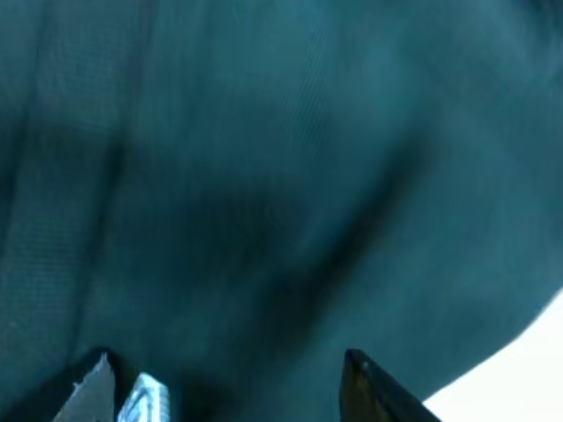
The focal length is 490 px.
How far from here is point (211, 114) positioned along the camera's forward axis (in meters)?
0.138

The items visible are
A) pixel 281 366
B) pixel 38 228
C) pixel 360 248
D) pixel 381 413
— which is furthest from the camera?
pixel 360 248

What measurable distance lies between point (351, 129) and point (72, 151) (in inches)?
3.46

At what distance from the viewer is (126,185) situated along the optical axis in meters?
0.123

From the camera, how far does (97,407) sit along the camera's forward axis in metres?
0.082

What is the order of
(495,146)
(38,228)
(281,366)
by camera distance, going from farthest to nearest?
(495,146) > (281,366) > (38,228)

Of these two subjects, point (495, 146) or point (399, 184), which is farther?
point (495, 146)

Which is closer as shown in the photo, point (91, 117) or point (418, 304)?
point (91, 117)

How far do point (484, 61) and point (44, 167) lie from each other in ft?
0.586

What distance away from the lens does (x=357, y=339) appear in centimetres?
15.0

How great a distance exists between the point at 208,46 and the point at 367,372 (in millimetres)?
99

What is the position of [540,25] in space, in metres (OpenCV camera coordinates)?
(0.122, -0.088, 0.243)

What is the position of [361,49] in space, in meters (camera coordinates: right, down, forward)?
(0.028, -0.056, 0.174)

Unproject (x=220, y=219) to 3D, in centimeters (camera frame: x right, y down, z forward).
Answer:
(-1.7, 0.2, 13.5)

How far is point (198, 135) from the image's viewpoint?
0.441ft

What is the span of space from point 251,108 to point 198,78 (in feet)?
0.058

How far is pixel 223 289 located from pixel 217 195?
26 millimetres

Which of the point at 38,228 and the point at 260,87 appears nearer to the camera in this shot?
the point at 38,228

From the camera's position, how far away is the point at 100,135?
11.9 centimetres

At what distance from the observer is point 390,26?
0.184 m

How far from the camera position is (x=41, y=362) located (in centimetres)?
10.3

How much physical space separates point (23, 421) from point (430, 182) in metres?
0.148

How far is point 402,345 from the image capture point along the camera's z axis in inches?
6.34
